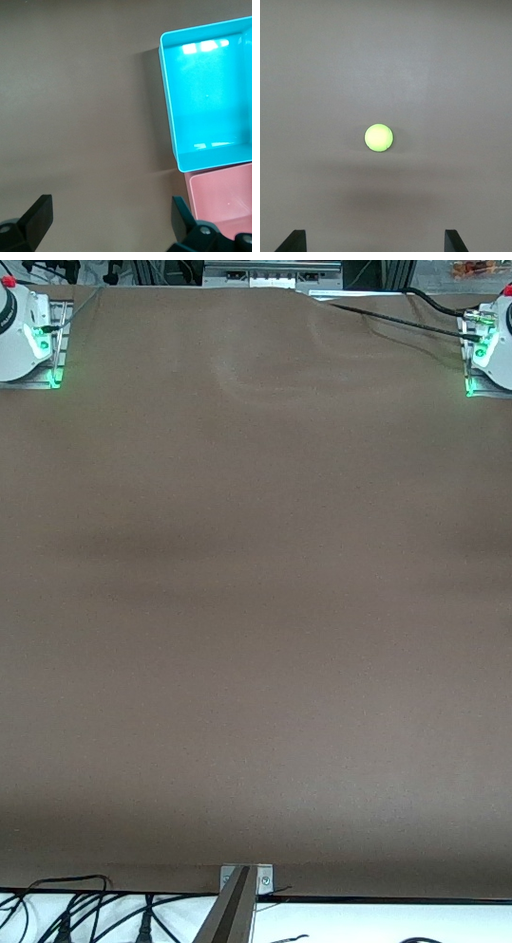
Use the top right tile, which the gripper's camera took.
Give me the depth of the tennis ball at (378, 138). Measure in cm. Somewhere near 54 centimeters.
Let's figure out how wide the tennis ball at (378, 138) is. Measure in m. 0.07 meters or so.
